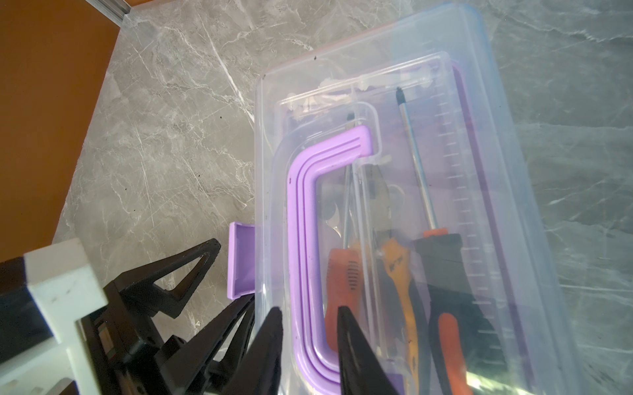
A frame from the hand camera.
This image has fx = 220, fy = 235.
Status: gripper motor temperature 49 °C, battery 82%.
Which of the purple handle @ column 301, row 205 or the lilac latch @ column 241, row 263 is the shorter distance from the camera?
the purple handle
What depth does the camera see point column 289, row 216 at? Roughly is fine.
roughly 13 centimeters
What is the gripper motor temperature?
The gripper motor temperature is 49 °C.
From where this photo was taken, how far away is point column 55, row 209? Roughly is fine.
roughly 44 centimeters
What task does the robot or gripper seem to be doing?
Handling or opening a case
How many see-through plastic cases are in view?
One
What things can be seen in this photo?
A clear plastic case with a purple handle and latch, tools with orange and black handles inside it, a grey marbled surface, a brown panel and a black gripper.
